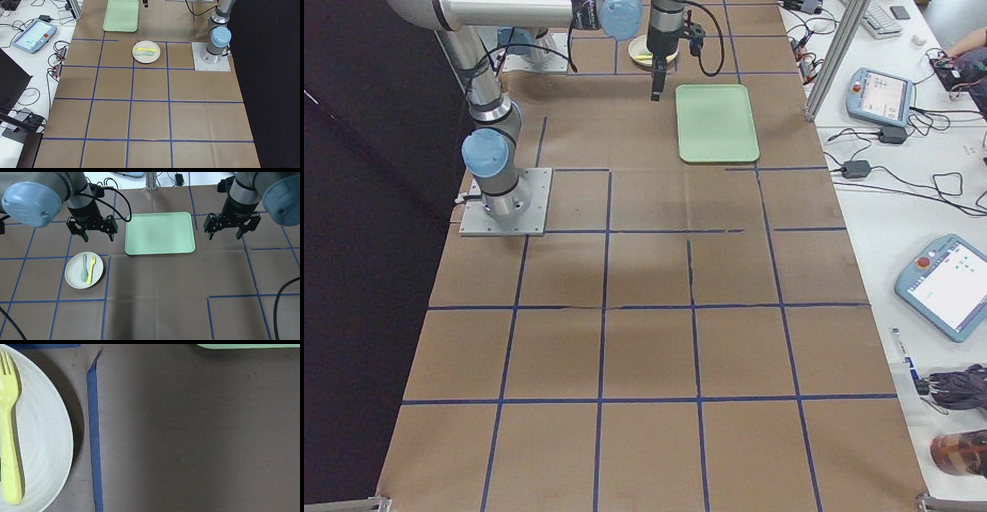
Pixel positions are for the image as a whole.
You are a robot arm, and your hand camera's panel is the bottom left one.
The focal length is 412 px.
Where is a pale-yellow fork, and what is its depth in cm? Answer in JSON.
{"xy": [5, 438], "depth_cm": 41.7}
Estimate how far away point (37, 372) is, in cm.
40.2
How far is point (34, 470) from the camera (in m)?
0.435
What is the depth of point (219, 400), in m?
0.412
